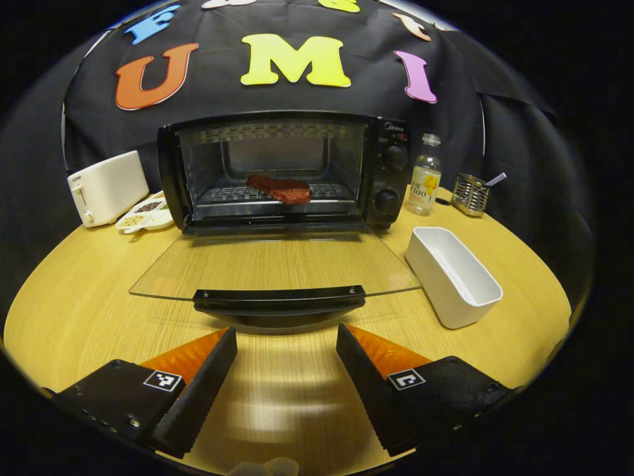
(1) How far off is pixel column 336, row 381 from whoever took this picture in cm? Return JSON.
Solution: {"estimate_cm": 12.2}
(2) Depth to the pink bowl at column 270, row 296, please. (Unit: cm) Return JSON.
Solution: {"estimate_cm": null}
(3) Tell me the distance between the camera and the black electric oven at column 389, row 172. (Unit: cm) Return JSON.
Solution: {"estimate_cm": 24.5}
